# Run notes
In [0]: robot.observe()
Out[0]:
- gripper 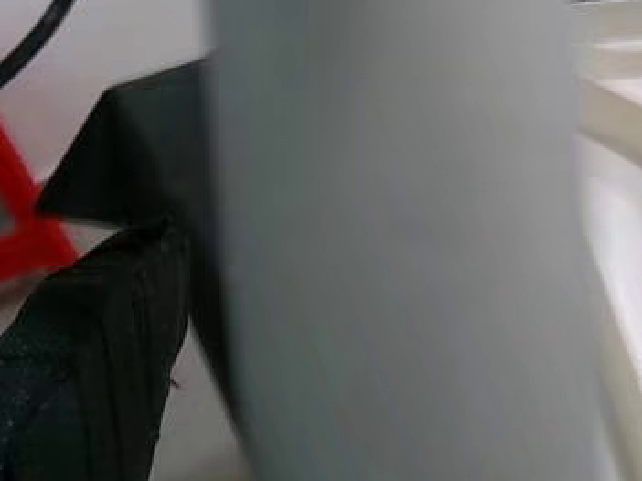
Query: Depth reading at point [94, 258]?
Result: 3.7 in
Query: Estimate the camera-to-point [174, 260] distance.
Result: 4.1 in
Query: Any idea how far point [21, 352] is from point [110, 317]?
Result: 0.4 in
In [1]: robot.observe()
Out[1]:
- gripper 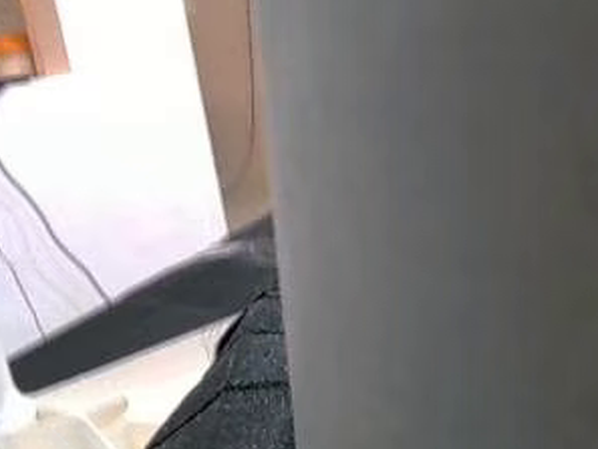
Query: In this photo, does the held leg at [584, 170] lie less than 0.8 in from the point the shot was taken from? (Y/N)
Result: N
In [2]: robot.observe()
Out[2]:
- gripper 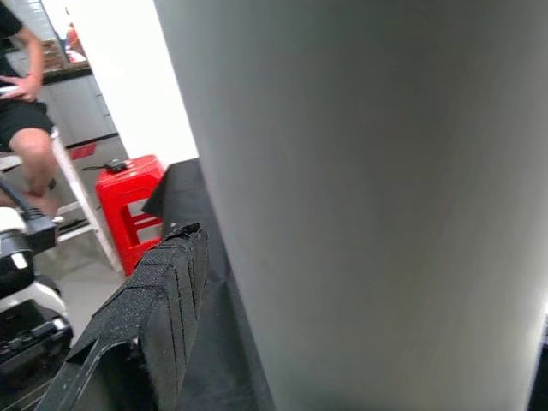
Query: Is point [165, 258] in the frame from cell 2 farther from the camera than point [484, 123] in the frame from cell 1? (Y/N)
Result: Y
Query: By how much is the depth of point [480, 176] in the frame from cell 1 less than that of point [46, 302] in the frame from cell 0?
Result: 1.4 in
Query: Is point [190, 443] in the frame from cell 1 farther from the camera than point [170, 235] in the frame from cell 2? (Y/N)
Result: N
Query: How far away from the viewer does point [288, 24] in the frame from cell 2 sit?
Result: 1.5 in
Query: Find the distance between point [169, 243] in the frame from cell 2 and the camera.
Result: 3.6 in
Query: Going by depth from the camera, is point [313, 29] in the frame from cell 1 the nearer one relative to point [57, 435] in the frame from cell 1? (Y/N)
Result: Y
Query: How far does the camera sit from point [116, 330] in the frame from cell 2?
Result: 2.5 in
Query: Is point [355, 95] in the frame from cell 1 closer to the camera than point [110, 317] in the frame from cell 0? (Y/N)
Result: Y
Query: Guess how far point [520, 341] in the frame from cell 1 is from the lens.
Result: 2.0 in
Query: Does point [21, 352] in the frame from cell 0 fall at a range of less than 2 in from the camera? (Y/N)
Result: N
